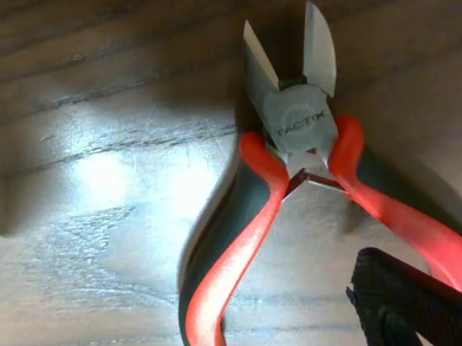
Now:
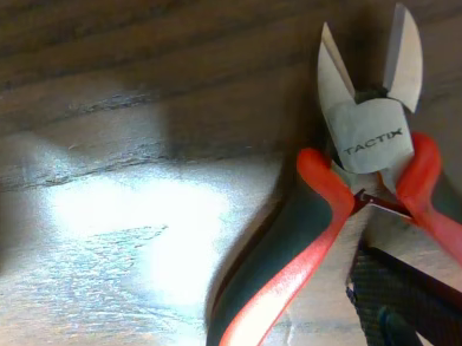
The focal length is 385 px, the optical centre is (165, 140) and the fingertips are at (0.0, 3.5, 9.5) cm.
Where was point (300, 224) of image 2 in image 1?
[246, 204]
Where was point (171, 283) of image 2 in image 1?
[144, 260]
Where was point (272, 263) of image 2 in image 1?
[224, 242]
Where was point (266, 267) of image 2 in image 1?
[220, 245]
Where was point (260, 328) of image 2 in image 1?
[218, 305]
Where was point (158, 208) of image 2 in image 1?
[125, 191]
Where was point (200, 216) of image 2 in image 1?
[163, 198]
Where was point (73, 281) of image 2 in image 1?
[56, 260]
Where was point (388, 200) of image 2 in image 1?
[326, 177]
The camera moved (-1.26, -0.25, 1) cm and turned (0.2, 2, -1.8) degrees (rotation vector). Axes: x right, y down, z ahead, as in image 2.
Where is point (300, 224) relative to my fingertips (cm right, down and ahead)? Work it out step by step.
In image 1: (246, 204)
Lens distortion: small
Without the rotation = (246, 204) rotated by (-0.2, -2, 1.8) degrees = (230, 207)
Shift in x = 230 - 300 = -70 px
Pixels from centre = 230 - 165 = 65 px
Depth = (focal length × move right - pixels from centre × move ahead) / shift = (385 × (-1.26) - 65 × 1) / (-70) = (-485.1 - 65) / (-70) = -550.1 / (-70) = 7.9 cm
Right of the camera = (x - centre x) × depth / focal length = (300 - 165) × 7.9 / 385 = 2.8 cm
Down from the camera = (y - centre y) × depth / focal length = (224 - 140) × 7.9 / 385 = 1.7 cm
From the fingertips = (right, down, depth) - fingertips = (2.8, 1.7, 7.9) - (0.0, 3.5, 9.5) = (2.8, -1.8, -1.6) cm
Is that point where the fingertips would close? no
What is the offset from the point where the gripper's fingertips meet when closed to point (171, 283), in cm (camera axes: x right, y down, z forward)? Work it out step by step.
In image 1: (144, 260)
Lens distortion: small
Without the rotation = (144, 260) rotated by (-0.2, -2, 1.8) degrees = (127, 261)
Shift in x = 127 - 171 = -44 px
Pixels from centre = 127 - 165 = -38 px
Depth = (focal length × move right - pixels from centre × move ahead) / shift = (385 × (-1.26) - (-38) × 1) / (-44) = (-485.1 - (-38)) / (-44) = -447.1 / (-44) = 10.2 cm
Right of the camera = (x - centre x) × depth / focal length = (171 - 165) × 10.2 / 385 = 0.2 cm
Down from the camera = (y - centre y) × depth / focal length = (283 - 140) × 10.2 / 385 = 3.8 cm
From the fingertips = (right, down, depth) - fingertips = (0.2, 3.8, 10.2) - (0.0, 3.5, 9.5) = (0.2, 0.3, 0.7) cm
Is that point where the fingertips would close? maybe
